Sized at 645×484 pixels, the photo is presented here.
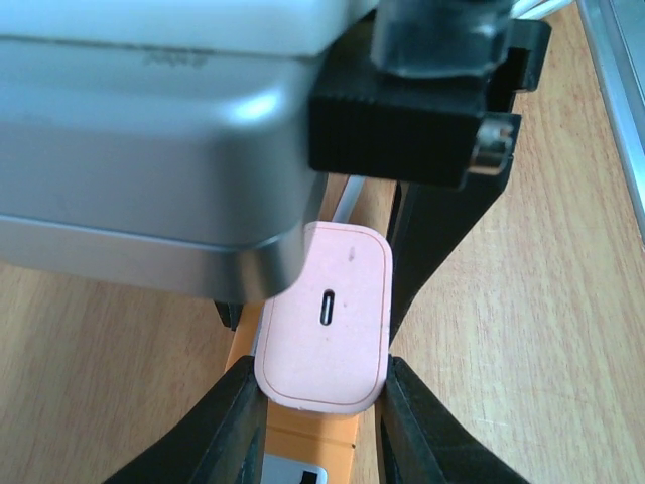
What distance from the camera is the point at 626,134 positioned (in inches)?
8.44

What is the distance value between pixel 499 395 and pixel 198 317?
5.19 inches

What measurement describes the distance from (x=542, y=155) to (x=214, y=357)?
0.194 meters

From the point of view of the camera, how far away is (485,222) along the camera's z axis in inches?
7.59

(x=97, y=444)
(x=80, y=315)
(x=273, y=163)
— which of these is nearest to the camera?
(x=273, y=163)

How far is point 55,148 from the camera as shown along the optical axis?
0.035m

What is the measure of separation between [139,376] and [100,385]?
1.6 cm

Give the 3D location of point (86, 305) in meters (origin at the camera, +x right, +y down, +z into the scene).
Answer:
(-0.105, 0.030, 0.176)

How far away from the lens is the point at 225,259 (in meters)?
0.041

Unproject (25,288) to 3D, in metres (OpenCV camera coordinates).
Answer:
(-0.135, 0.023, 0.179)

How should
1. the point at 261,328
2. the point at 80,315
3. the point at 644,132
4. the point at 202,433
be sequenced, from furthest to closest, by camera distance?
1. the point at 644,132
2. the point at 80,315
3. the point at 261,328
4. the point at 202,433

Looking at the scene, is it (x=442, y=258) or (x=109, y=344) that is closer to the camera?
(x=442, y=258)

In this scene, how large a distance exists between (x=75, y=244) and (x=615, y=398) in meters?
0.200

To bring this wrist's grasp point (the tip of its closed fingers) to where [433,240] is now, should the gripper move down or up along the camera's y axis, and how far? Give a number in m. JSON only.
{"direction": "up", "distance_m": 0.033}

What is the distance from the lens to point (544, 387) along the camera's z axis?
6.40 inches

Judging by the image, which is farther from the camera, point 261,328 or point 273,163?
point 261,328

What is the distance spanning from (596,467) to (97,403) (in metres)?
0.199

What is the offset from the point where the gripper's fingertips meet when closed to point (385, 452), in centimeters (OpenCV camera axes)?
(1.4, 1.3, -1.0)

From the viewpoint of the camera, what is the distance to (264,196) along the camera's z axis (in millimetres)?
37

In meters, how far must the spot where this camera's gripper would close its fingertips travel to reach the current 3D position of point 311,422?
0.043

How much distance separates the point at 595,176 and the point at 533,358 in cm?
10.5

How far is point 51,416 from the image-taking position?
15.8 centimetres

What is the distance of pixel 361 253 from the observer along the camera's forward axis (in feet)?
0.304

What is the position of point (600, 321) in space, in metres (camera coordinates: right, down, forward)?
(0.125, 0.036, 0.174)

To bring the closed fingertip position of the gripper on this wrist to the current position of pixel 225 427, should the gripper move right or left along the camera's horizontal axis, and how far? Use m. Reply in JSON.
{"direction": "left", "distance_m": 0.016}

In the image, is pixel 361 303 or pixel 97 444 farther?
pixel 97 444

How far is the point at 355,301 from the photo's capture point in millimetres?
87
